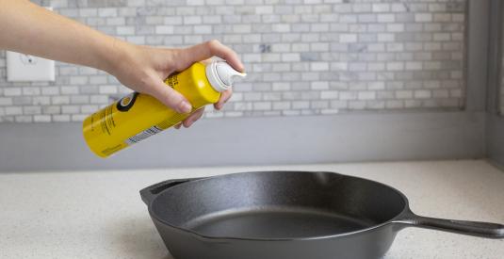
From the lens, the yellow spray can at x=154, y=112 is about 1.15 m away.
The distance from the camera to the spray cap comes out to 1.13 m.
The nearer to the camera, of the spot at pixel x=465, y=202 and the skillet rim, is the skillet rim.
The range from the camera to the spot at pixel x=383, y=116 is 1.62 m.
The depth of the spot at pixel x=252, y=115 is 1.63 m.
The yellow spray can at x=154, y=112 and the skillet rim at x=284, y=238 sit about 0.27 m from each other.
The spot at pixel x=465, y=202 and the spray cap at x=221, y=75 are 0.43 m apart.
